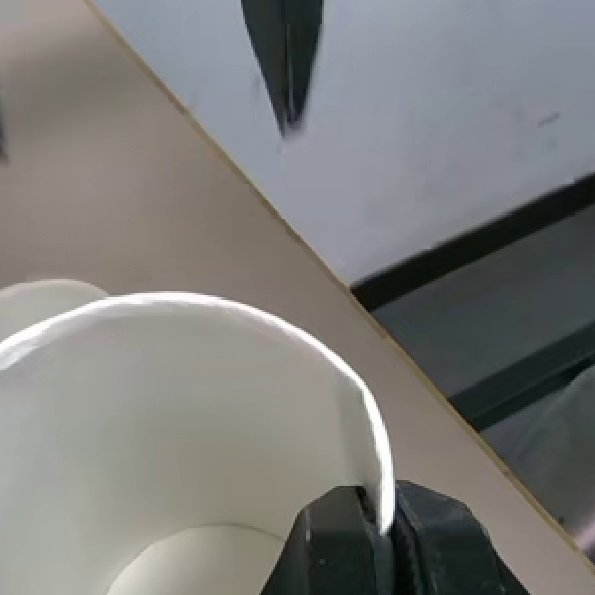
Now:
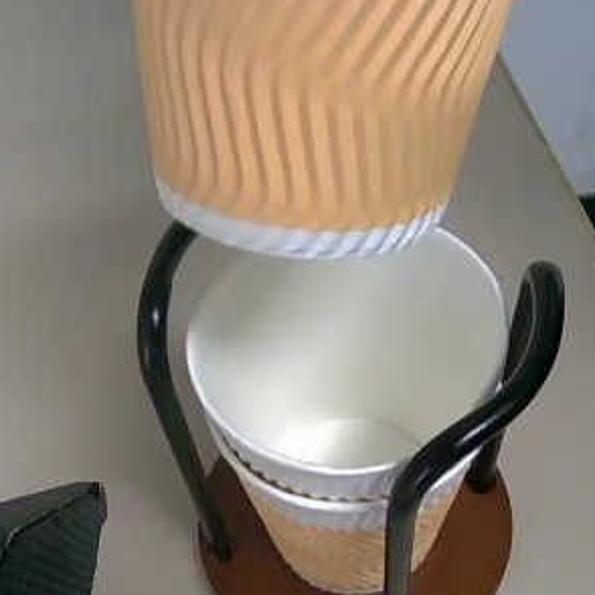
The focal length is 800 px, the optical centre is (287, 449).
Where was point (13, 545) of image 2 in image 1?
on the gripper
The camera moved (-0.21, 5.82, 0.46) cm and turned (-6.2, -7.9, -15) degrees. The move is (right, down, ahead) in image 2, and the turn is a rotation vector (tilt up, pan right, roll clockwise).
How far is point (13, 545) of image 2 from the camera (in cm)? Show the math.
Same point in image 1: it moves with the camera, so can't triangulate
Depth by eye: about 7.5 cm
